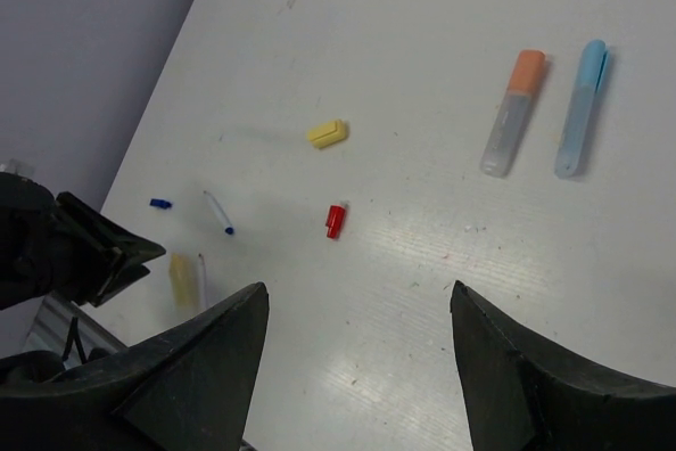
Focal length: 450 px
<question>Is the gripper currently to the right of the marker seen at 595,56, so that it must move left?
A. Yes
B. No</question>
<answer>B. No</answer>
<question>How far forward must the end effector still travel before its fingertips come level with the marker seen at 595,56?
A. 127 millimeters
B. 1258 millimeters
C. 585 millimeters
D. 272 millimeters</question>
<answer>D. 272 millimeters</answer>
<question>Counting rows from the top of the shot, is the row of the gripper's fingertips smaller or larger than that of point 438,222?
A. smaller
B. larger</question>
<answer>B. larger</answer>
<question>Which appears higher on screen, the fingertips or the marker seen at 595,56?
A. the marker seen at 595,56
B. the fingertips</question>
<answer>A. the marker seen at 595,56</answer>
